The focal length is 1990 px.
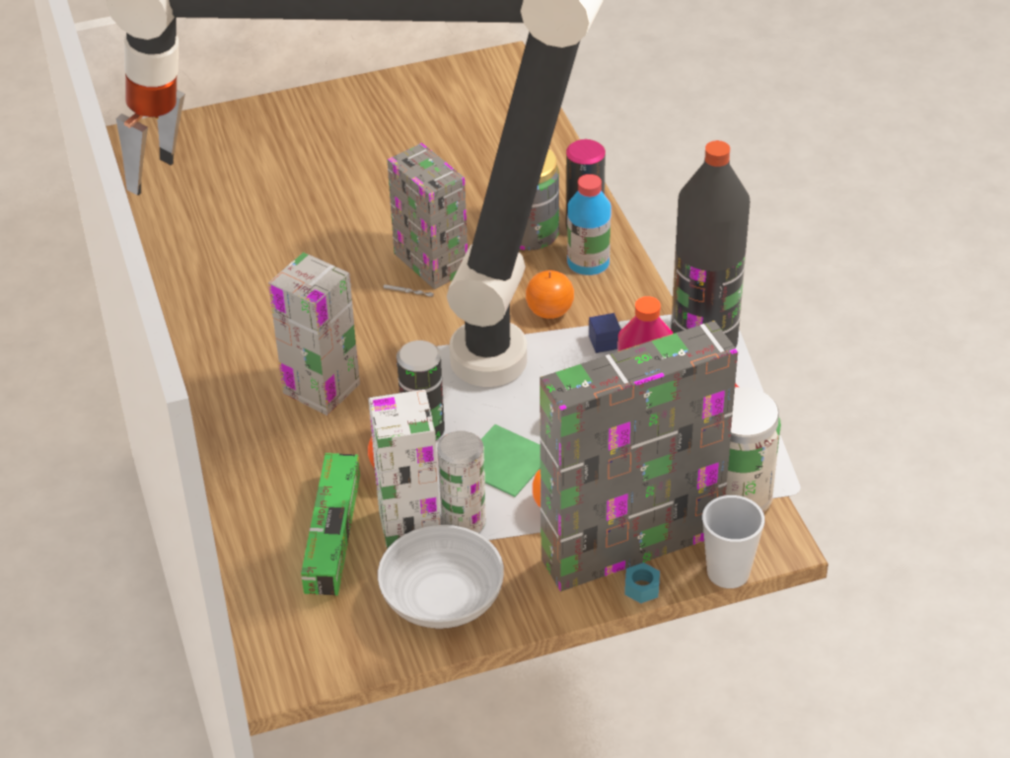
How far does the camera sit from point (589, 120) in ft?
13.376

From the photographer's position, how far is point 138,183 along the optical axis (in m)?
2.477

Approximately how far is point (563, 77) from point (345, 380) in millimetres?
527

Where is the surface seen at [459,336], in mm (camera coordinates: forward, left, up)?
(2545, 59, 55)

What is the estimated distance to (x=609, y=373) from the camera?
211.4 centimetres

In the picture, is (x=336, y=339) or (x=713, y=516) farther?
(x=336, y=339)

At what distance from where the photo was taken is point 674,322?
8.346 feet

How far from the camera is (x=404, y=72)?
9.900 feet

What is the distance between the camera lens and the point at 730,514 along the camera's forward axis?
2.277 metres

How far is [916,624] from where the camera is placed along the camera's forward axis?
313.0 centimetres

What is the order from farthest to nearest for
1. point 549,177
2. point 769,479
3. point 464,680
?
point 464,680, point 549,177, point 769,479

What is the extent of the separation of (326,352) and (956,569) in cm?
126.8

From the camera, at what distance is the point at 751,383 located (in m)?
2.523

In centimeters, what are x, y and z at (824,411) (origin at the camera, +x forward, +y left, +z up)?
(346.9, -55.6, -5.6)

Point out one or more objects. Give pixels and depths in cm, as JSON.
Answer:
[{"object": "bowl", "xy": [441, 575], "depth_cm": 230.2}, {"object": "can", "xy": [462, 481], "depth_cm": 227.3}]

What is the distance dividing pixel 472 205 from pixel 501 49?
1.237 feet

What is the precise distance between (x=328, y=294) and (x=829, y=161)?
1832 millimetres
